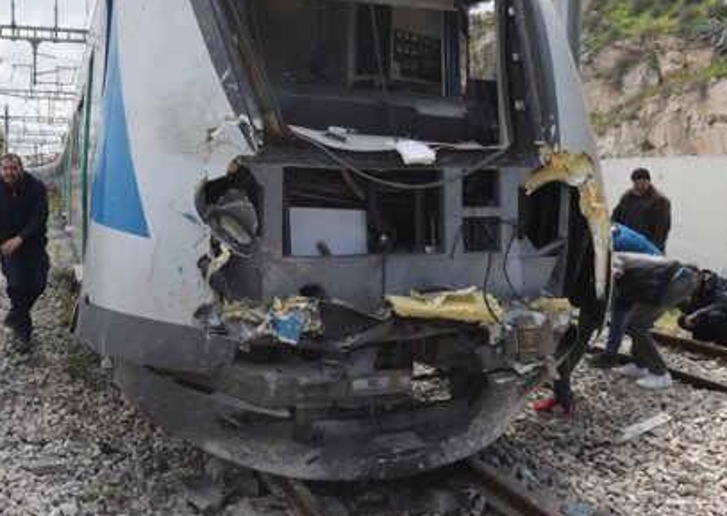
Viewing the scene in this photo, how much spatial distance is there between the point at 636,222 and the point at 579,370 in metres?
2.16

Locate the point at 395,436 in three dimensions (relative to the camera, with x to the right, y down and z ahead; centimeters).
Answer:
(14, 86, 407)

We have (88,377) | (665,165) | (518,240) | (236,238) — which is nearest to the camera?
(236,238)

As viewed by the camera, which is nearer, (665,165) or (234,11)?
(234,11)

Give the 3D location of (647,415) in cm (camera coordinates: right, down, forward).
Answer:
(189, 106, 599)

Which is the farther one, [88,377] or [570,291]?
[88,377]

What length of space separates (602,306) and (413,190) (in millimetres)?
1355

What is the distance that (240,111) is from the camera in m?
3.62

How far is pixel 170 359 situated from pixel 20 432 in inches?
85.3

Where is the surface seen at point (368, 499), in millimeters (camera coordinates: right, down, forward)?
(13, 1234, 4320)

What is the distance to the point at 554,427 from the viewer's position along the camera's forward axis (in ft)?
18.5

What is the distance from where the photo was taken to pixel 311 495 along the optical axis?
400 cm

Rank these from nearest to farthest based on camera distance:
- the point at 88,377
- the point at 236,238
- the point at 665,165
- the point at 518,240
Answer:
1. the point at 236,238
2. the point at 518,240
3. the point at 88,377
4. the point at 665,165

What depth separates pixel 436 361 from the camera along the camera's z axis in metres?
4.02

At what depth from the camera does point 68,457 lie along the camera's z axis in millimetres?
4683

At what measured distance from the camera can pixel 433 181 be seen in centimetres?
408

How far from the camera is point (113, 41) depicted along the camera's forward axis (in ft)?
13.4

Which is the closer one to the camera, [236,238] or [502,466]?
[236,238]

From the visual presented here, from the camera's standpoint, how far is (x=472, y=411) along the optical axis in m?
4.22

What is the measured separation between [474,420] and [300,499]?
0.94 meters

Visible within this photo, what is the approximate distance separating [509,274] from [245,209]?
1438mm

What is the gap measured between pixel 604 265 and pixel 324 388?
69.9 inches

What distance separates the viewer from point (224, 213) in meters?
3.61
